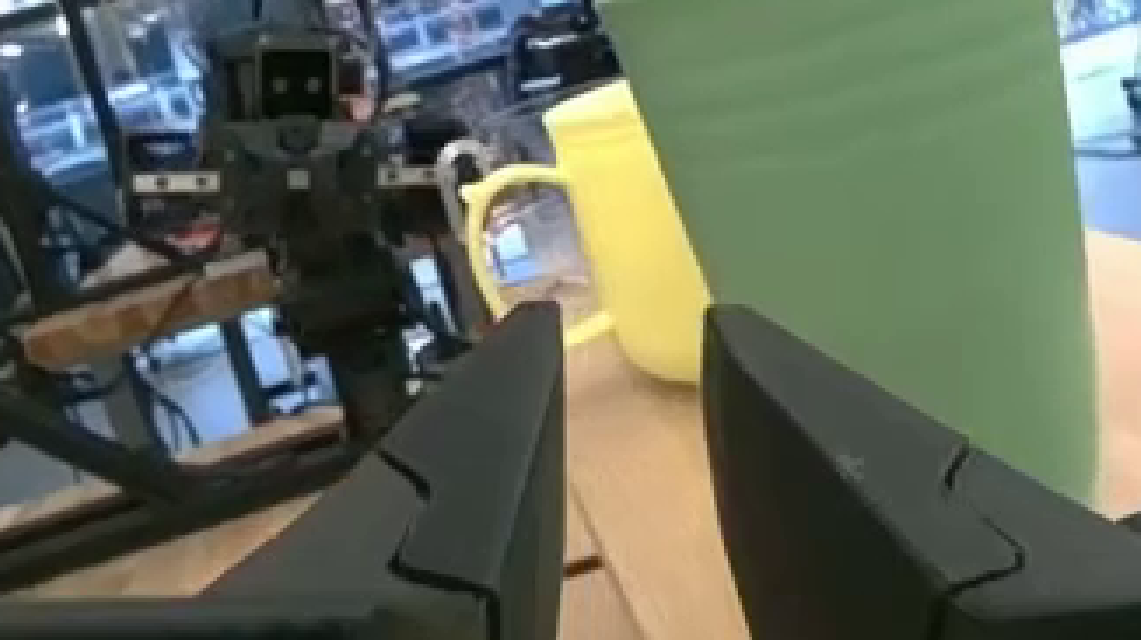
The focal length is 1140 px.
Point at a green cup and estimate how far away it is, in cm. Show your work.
Position in the image: (841, 57)
Edges: (692, 239), (1074, 190)
Size in pixels = √((1074 − 692)² + (239 − 190)²) = 385 px
Physical size ≈ 6.8 cm
Depth = focal length × physical size / size in pixels = 1140 × 6.8 / 385 = 20.1 cm
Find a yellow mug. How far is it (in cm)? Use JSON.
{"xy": [652, 295], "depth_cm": 33.3}
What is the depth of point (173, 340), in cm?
168.3
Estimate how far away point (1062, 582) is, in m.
0.060
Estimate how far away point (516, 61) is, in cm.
456.2
